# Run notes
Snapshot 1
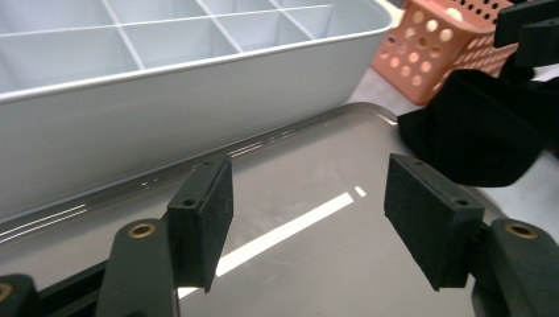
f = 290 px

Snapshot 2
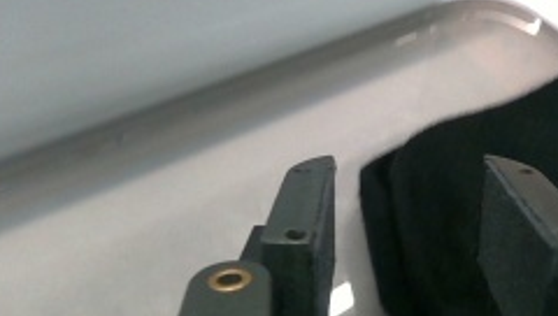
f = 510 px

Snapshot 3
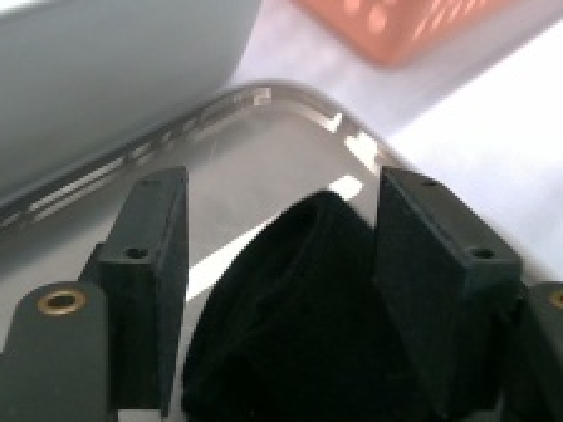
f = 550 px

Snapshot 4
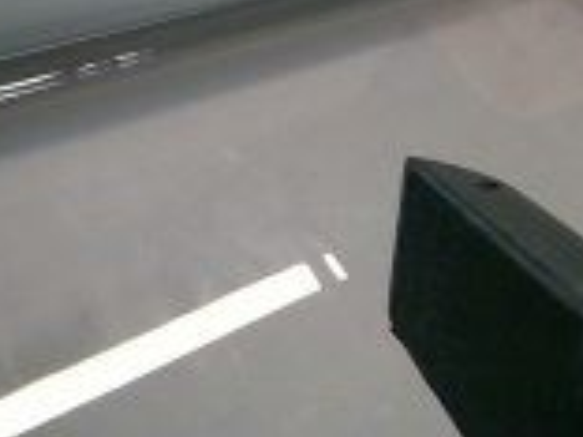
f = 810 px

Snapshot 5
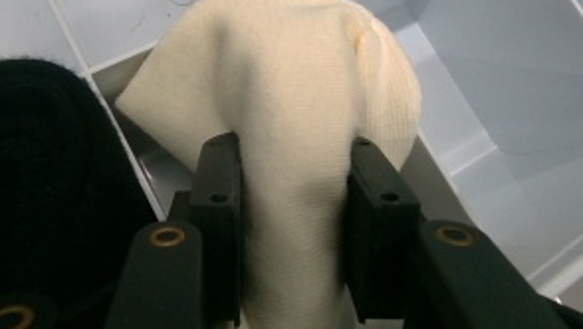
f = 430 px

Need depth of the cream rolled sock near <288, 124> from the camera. 71mm
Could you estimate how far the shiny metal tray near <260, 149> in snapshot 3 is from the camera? 209mm
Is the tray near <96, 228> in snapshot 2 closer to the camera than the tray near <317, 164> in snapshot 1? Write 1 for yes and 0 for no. 1
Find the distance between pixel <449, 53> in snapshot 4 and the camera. 227mm
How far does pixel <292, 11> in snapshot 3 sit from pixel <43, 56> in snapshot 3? 164mm
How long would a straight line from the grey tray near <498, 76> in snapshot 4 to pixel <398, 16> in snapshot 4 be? 30mm
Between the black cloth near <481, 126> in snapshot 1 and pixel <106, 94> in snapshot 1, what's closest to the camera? pixel <106, 94> in snapshot 1
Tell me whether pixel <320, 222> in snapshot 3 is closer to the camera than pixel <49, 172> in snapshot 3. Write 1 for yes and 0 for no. 1
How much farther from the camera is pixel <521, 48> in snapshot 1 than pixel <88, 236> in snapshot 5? 98mm
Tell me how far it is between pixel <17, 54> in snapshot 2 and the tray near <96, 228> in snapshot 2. 51mm
